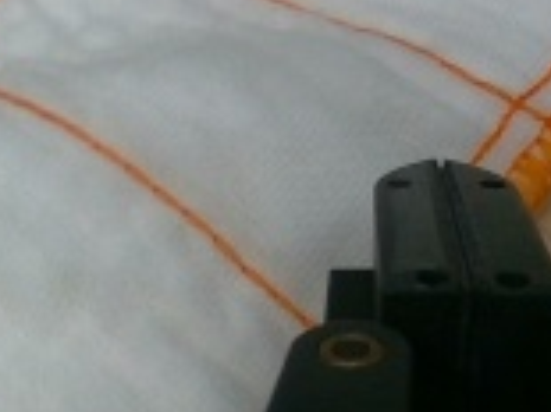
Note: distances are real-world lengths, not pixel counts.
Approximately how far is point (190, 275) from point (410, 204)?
0.039 metres

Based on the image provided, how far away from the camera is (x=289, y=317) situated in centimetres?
11.2

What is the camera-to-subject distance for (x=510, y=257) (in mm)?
79

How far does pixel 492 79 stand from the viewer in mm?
125

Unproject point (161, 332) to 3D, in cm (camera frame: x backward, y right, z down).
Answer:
(-11.2, -1.6, 1.8)

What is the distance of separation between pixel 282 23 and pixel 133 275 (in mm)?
50

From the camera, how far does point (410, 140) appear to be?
121mm

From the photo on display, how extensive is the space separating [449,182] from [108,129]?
5.7 centimetres

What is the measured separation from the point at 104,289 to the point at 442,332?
0.057 m

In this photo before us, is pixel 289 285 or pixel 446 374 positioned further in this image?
pixel 289 285

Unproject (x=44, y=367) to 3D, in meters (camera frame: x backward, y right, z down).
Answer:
(-0.111, -0.031, 0.022)

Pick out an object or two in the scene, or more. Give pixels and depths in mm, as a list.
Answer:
- cloth (55,37): 134 mm

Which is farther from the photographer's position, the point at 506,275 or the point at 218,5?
the point at 218,5

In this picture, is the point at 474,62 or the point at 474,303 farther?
the point at 474,62

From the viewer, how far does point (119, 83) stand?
12.9 cm

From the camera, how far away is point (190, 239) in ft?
0.386

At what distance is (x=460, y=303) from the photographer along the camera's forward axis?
0.074 metres

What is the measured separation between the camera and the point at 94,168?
0.122m
